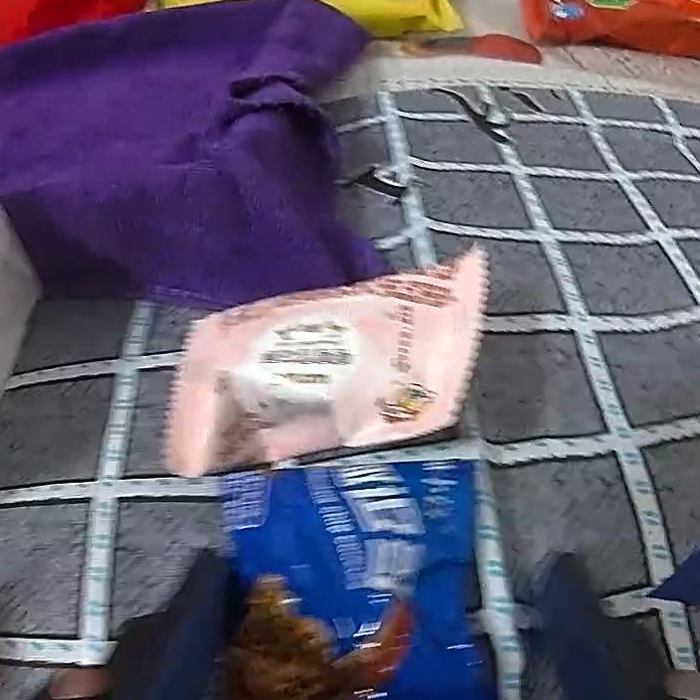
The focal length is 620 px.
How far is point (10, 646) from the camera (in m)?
0.110
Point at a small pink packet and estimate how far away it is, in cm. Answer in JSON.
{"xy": [371, 362], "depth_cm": 12.8}
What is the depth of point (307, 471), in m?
0.127
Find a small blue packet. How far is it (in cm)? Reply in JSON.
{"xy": [354, 649], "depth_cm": 10.5}
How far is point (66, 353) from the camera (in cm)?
16.2
